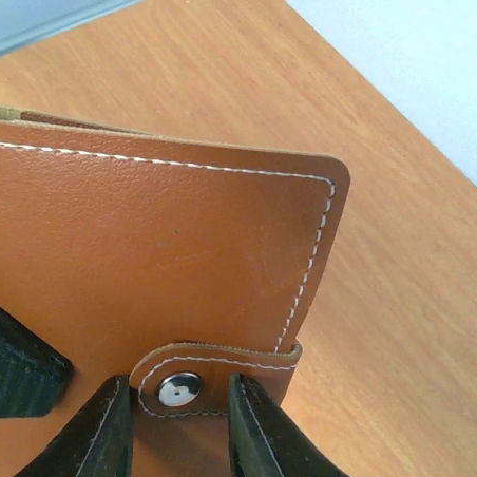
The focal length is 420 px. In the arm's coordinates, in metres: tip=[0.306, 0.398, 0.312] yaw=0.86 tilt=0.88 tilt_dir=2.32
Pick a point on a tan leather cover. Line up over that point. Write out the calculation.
Tan leather cover: at (157, 258)
Spot straight below the gripper: (180, 397)
Offset right in the image: about -0.008 m
Offset up in the image: about 0.023 m
Image right, in the arm's axes = (cos(yaw), sin(yaw)) = (cos(0.86), sin(0.86)) = (0.652, 0.758)
Image up, in the arm's axes = (-sin(yaw), cos(yaw)) = (-0.758, 0.652)
Move = offset right * image right + offset up * image up = -0.008 * (0.652, 0.758) + 0.023 * (-0.758, 0.652) = (-0.023, 0.009) m
Target = tip + move = (0.306, 0.398) + (-0.023, 0.009) = (0.283, 0.407) m
Length of the move = sqrt((-0.023)^2 + 0.009^2) = 0.025 m
Lined up already (within 0.02 m)? 0.025 >= 0.02, so no
